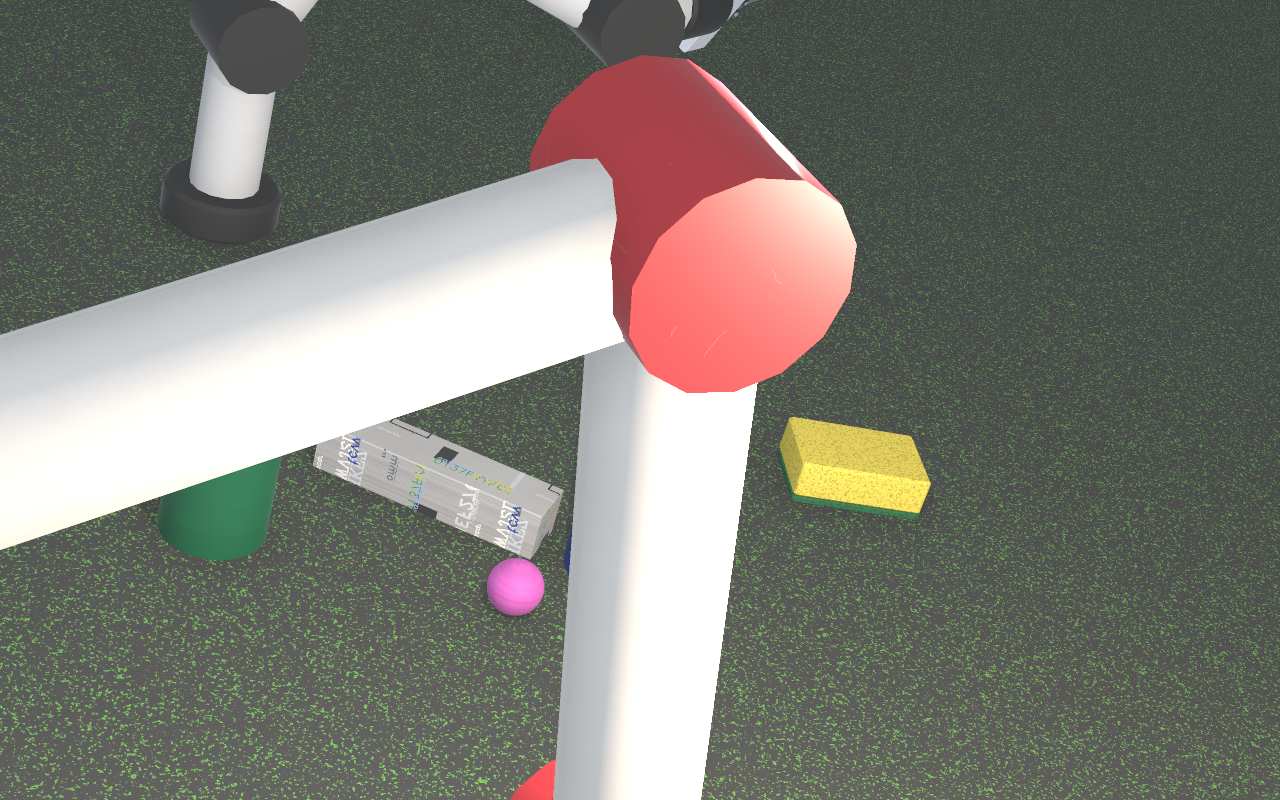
how far away is the spot at (826, 624) from the camera in this shot
I need it in feet. Digits only.
4.7
i need the depth for the box located at (445, 483)
I need it in feet. Digits only.
4.6
How far away from the viewer does the spot at (238, 742) sit? I need it in feet. Digits only.
3.8
